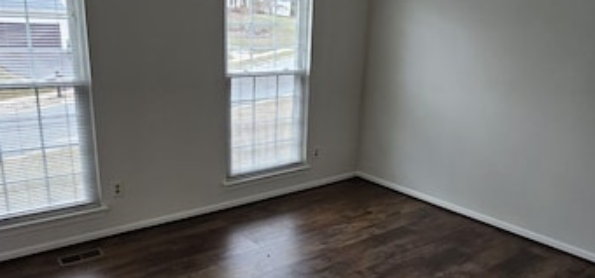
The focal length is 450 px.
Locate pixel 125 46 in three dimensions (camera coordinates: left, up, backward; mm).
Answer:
(1129, 601, -2875)

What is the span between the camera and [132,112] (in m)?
3.00

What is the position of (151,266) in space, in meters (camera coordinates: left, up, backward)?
(0.92, -0.80, -2.71)

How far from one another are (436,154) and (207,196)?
77.6 inches

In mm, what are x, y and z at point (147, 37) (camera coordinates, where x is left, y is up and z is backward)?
(1009, 677, -2967)

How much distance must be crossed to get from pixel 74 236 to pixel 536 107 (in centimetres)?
332

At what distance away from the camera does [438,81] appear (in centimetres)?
380

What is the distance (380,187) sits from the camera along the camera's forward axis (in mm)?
4347

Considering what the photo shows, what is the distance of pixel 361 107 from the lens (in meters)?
4.47

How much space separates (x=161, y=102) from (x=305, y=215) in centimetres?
144

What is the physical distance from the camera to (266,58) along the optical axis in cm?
373

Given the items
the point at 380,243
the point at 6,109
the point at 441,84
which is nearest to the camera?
the point at 6,109

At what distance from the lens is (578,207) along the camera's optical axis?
10.2ft

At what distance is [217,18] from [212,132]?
0.85 m

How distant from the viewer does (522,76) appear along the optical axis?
3.29 metres

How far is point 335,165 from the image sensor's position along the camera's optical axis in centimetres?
444

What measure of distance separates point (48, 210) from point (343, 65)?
2735 mm

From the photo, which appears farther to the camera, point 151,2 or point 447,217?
point 447,217

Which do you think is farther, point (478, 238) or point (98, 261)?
point (478, 238)

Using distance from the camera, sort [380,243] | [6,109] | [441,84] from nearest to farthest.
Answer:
[6,109] → [380,243] → [441,84]

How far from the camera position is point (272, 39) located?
3.72 meters

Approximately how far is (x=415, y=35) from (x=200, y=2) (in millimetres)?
1852

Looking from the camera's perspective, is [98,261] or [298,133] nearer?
[98,261]
